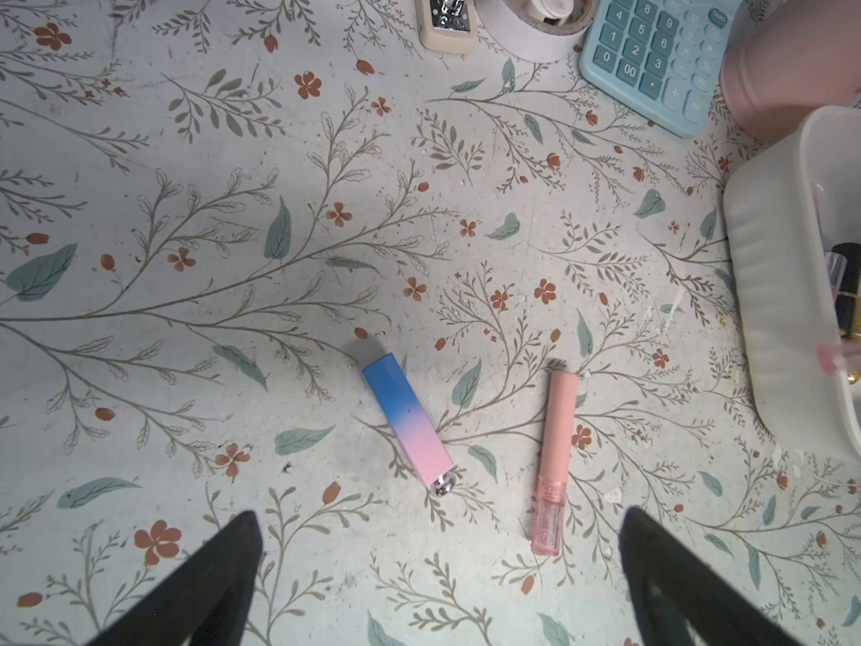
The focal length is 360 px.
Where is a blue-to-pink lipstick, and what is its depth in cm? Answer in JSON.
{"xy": [408, 424], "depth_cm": 19.5}
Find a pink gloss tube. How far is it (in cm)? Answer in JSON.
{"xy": [553, 459], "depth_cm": 22.8}
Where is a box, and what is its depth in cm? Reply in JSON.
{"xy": [783, 311], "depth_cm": 24.7}
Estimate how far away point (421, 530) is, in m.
0.210
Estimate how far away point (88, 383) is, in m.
0.177
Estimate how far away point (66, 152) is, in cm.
18.6
